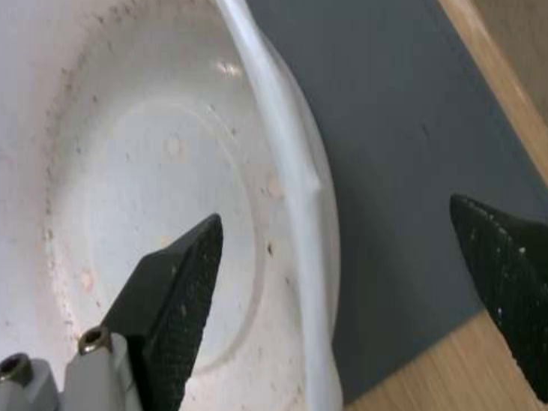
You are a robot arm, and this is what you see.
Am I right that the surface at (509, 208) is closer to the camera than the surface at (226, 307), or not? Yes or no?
yes

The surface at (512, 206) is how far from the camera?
Approximately 14.9 cm.

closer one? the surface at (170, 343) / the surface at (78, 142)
Pretty sure it's the surface at (170, 343).

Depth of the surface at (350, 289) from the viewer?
The depth is 18.6 cm.

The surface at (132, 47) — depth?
The surface at (132, 47) sits about 20.5 cm away.

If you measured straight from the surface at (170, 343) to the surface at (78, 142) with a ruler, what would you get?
Somewhere around 14.2 cm.

